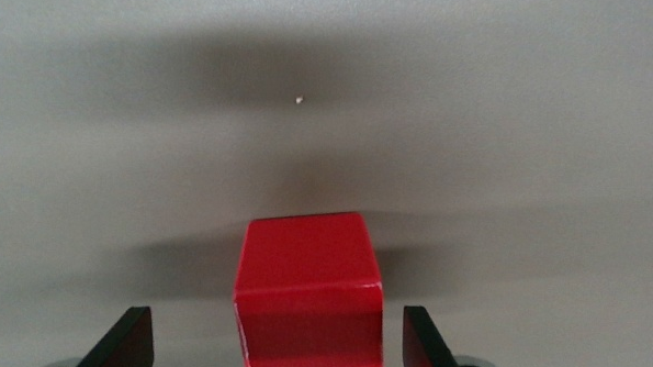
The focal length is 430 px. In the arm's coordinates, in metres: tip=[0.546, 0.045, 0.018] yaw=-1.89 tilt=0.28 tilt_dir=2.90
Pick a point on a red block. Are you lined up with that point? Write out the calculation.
Red block: at (307, 293)
Where the gripper would land: (278, 316)
Error right in the image ≈ 0.011 m
Error up in the image ≈ 0.026 m
Image right, in the arm's axes = (cos(yaw), sin(yaw)) = (cos(-1.89), sin(-1.89)) = (-0.314, -0.949)
Image up, in the arm's axes = (-sin(yaw), cos(yaw)) = (0.949, -0.314)
Move = error right × image right + error up × image up = 0.011 × (-0.314, -0.949) + 0.026 × (0.949, -0.314) = (0.021, -0.019) m
Target = tip + move = (0.546, 0.045) + (0.021, -0.019) = (0.567, 0.026) m
Length of the move = √(0.021² + (-0.019)²) = 0.028 m
Lined up (within 0.02 m)? 0.028 ≥ 0.02, so no
